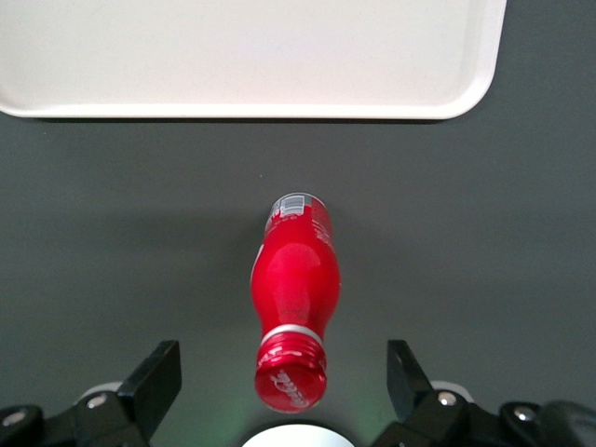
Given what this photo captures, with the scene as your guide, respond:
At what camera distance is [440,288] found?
1.087 feet

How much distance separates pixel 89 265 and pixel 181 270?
8.2 cm

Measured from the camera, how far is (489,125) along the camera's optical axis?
282 mm

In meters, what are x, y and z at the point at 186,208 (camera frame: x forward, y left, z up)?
(0.302, 0.097, 0.013)

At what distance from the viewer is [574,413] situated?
0.099 metres

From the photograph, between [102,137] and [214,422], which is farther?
[214,422]

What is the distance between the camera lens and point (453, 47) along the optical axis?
0.262 meters

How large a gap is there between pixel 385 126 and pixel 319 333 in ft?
0.608

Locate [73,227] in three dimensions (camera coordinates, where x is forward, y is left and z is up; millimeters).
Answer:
(307, 198, -3)

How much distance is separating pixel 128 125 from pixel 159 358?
21.5cm

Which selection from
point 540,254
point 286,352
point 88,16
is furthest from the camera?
point 540,254

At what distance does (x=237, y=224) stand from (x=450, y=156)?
0.184 meters

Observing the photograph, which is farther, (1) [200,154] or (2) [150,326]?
(2) [150,326]

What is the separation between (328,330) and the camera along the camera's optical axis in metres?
0.346

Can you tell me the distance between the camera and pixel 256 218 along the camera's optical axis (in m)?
0.306

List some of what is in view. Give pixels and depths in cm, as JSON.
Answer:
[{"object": "bottle", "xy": [295, 284], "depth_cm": 17.9}]

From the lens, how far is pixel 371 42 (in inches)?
10.25

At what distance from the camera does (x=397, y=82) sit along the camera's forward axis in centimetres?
27.0
